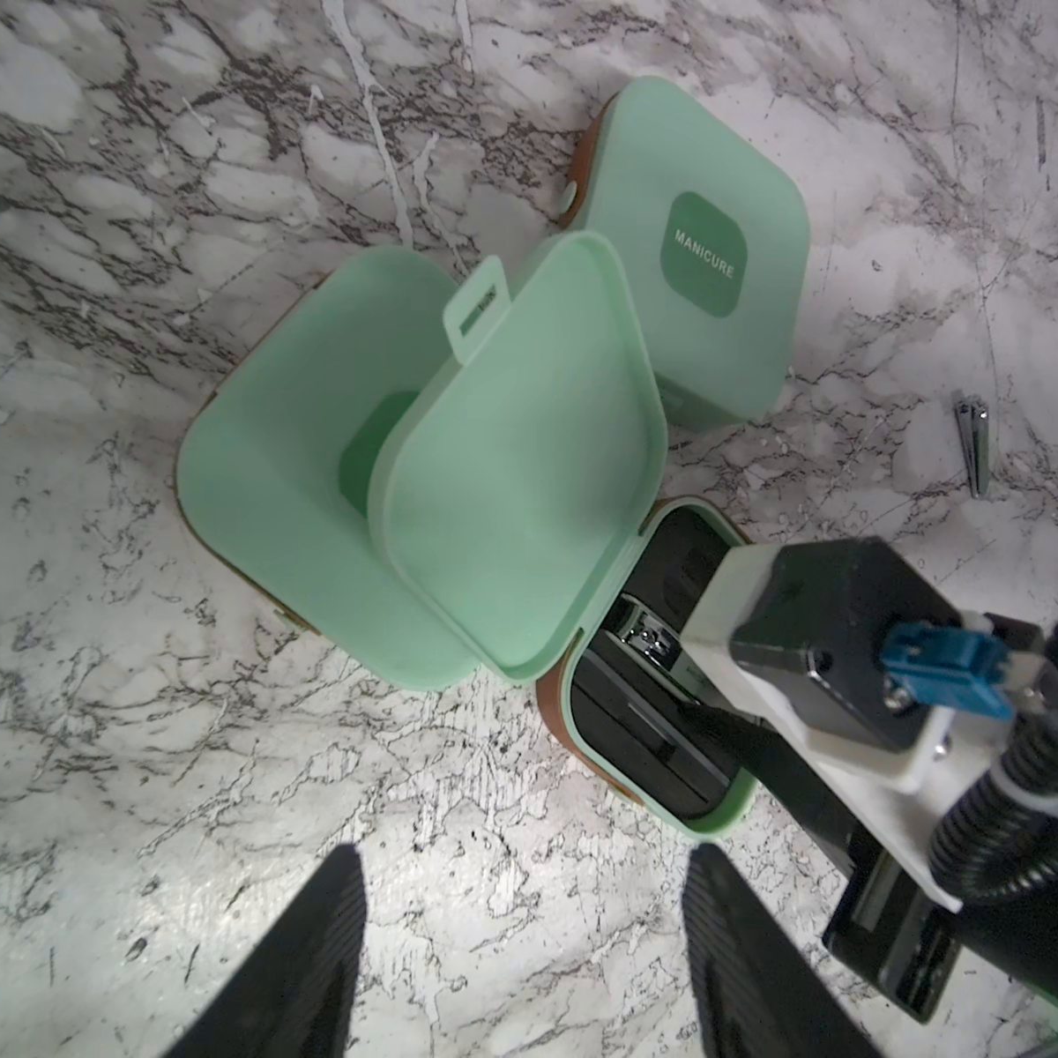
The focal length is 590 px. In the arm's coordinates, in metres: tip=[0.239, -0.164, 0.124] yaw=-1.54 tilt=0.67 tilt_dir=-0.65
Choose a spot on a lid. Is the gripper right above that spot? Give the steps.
Lid: at (522, 460)
Going straight down, the gripper lands at: (359, 712)
Offset right in the picture ≈ 0.033 m
Offset up in the picture ≈ 0.072 m
Picture right, in the arm's axes = (cos(yaw), sin(yaw)) = (cos(-1.54), sin(-1.54)) = (0.031, -1.000)
Picture up, in the arm's axes = (-sin(yaw), cos(yaw)) = (1.000, 0.031)
Move = offset right × picture right + offset up × picture up = 0.033 × (0.031, -1.000) + 0.072 × (1.000, 0.031) = (0.073, -0.031) m
New position = tip + move = (0.239, -0.164) + (0.073, -0.031) = (0.312, -0.195) m
Length of the move = √(0.073² + (-0.031)²) = 0.079 m
Lined up (within 0.02 m)? 0.079 ≥ 0.02, so no
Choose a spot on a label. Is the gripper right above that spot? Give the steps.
Label: at (704, 251)
Going straight down, the gripper lands at: (359, 712)
Offset right in the picture ≈ 0.125 m
Offset up in the picture ≈ 0.158 m
Picture right, in the arm's axes = (cos(yaw), sin(yaw)) = (cos(-1.54), sin(-1.54)) = (0.031, -1.000)
Picture up, in the arm's axes = (-sin(yaw), cos(yaw)) = (1.000, 0.031)
Move = offset right × picture right + offset up × picture up = 0.125 × (0.031, -1.000) + 0.158 × (1.000, 0.031) = (0.162, -0.120) m
New position = tip + move = (0.239, -0.164) + (0.162, -0.120) = (0.401, -0.284) m
Length of the move = √(0.162² + (-0.120)²) = 0.202 m
Lined up (within 0.02 m)? 0.202 ≥ 0.02, so no
